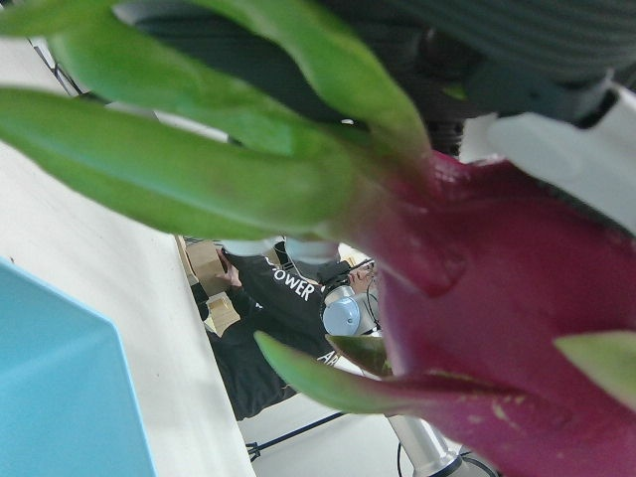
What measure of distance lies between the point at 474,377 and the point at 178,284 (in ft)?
4.145

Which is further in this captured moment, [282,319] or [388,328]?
[282,319]

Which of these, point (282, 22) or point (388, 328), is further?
point (388, 328)

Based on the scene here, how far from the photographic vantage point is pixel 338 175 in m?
0.093

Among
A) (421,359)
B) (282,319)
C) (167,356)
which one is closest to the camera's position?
(421,359)

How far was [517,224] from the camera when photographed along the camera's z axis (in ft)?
0.318

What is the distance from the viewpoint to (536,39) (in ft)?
0.214

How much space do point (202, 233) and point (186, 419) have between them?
82.6cm

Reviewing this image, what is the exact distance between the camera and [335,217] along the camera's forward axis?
95 mm

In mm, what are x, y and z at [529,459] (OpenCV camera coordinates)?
(48, 51, 104)

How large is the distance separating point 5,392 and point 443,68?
1.171 feet

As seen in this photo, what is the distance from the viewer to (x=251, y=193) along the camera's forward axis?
89 millimetres

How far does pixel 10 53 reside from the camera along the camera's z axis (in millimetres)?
708

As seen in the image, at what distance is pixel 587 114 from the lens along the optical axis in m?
0.075

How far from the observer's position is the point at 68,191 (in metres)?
0.706

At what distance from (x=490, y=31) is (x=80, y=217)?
75.8 cm

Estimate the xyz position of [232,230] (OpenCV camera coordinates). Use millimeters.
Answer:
(-19, -1, 102)

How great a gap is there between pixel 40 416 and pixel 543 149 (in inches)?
13.64

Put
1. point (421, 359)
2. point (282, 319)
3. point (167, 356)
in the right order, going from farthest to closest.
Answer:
point (282, 319)
point (167, 356)
point (421, 359)

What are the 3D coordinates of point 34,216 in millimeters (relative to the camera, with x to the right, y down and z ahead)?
(-343, -24, 551)

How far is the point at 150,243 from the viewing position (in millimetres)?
1135

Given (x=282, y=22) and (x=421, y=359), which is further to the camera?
(x=421, y=359)
